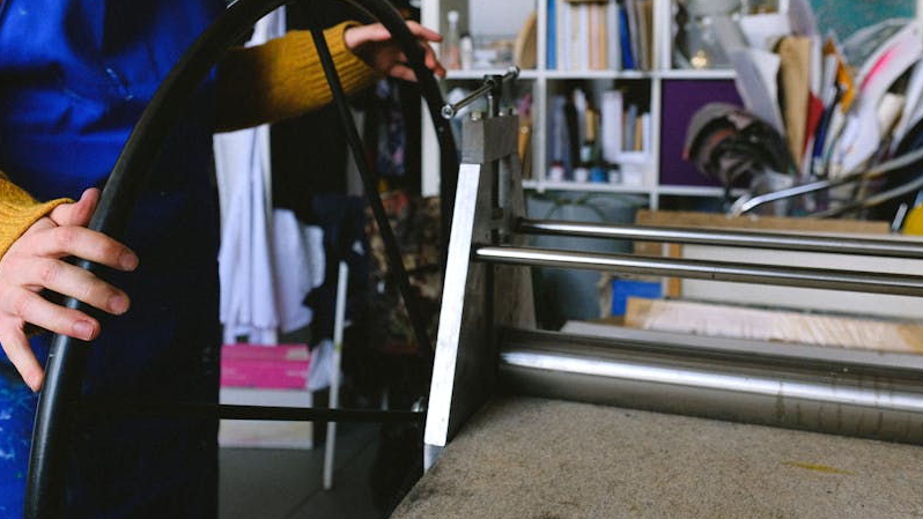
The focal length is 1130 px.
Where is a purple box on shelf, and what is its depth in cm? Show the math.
Location: (679, 125)
Edge pixels: (671, 184), (701, 79)
Span in the image = √((701 − 671)² + (184 − 79)²) = 109 px
Actual span ≈ 29.8 cm
Depth = focal length × actual span / span in the image = 1130 × 29.8 / 109 = 308.9 cm
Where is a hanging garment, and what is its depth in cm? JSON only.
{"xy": [259, 229], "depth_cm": 299.8}
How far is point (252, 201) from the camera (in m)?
3.011
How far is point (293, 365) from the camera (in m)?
3.057
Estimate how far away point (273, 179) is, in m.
3.070
